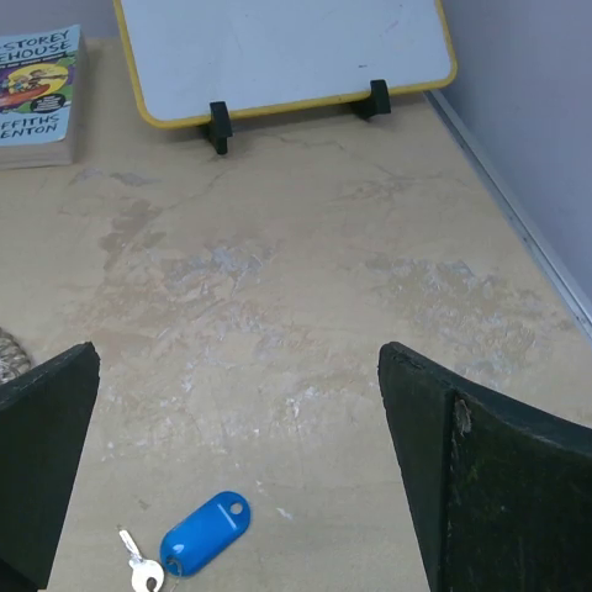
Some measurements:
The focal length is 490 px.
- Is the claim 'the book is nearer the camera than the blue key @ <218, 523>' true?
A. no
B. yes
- A.
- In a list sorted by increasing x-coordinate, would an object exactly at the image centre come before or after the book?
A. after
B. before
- A.
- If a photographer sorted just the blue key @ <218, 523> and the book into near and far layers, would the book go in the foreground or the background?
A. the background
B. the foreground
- A.
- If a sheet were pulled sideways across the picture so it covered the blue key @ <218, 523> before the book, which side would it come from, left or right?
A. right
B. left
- A.
